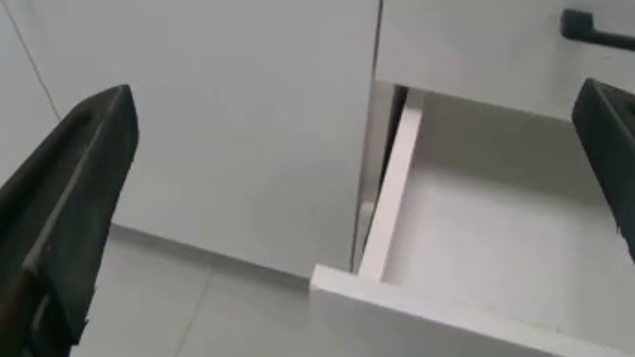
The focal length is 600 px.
depth from camera for the spot at 249,146
Measure in centimeters.
63 cm.
What's the camera depth reading for the spot at 426,221 in centimeters?
63 cm.
How far away does the spot at 610,337 sit from the point where this was shot in centimeters?
57 cm.
Say whether the spot at 354,122 is located less than 90 cm from the camera that shot this. (Y/N)
Y.
